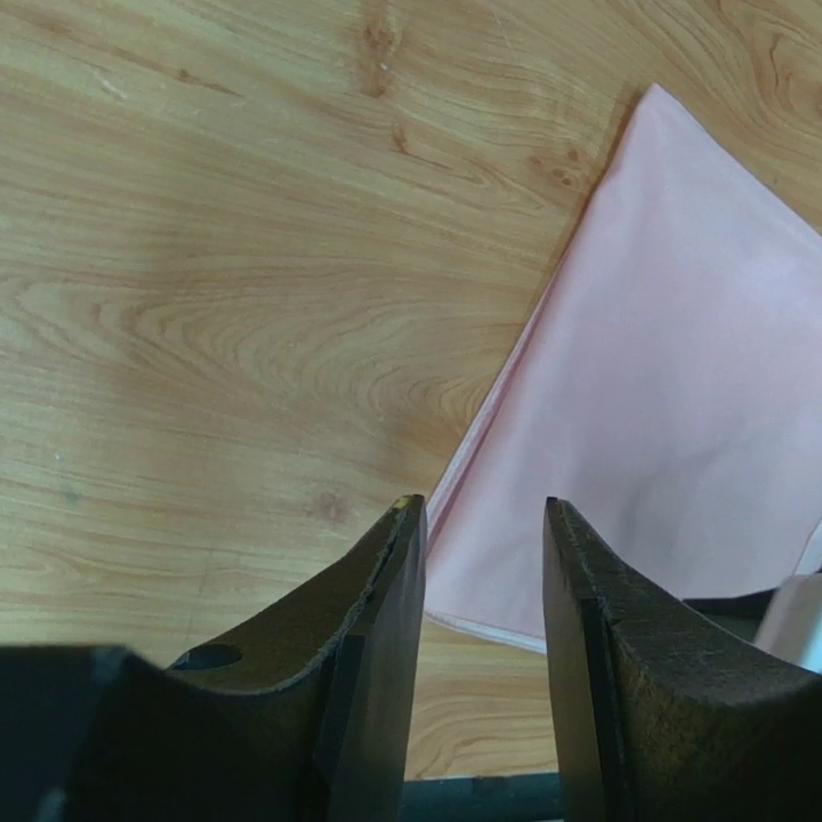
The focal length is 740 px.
Input: is the pink napkin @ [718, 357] more right than the gripper fingers
Output: Yes
Input: Along the approach axis only, how far from the fingertips to the pink napkin, in meters?
Output: Approximately 0.182 m
